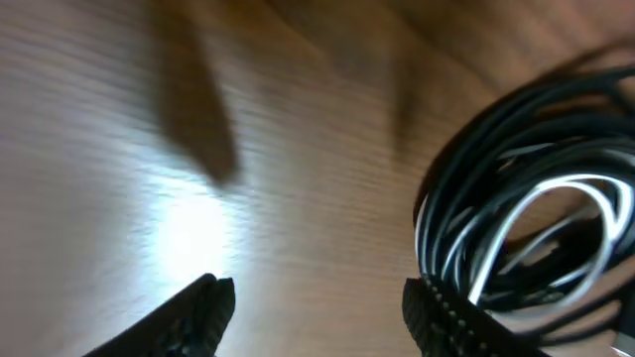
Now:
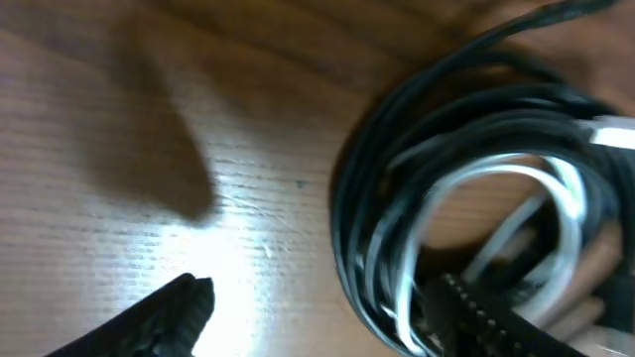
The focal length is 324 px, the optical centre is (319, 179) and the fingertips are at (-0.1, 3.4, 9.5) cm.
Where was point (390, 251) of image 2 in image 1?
[481, 236]
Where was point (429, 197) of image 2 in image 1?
[525, 197]
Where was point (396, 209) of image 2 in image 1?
[499, 201]
